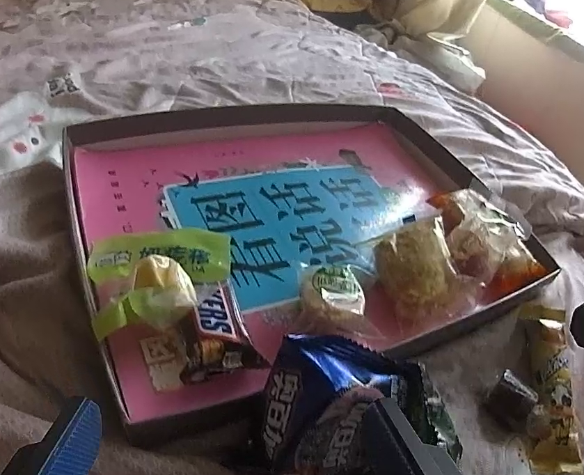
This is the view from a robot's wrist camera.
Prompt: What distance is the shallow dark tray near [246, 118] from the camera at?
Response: 346 mm

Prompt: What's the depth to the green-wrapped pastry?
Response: 178 mm

